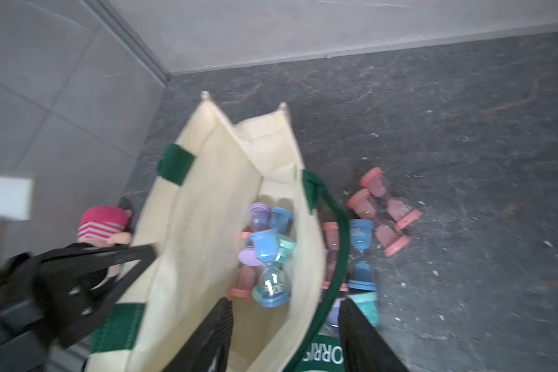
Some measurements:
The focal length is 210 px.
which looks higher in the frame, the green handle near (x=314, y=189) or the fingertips the green handle near (x=314, y=189)
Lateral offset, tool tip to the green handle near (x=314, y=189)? right 2.2 cm
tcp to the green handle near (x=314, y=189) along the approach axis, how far ~11.3 cm
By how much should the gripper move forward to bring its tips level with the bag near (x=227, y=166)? ~22.2 cm
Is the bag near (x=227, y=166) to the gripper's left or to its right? left
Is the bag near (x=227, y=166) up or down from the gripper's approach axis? down
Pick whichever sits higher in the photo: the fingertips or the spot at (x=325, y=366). the fingertips
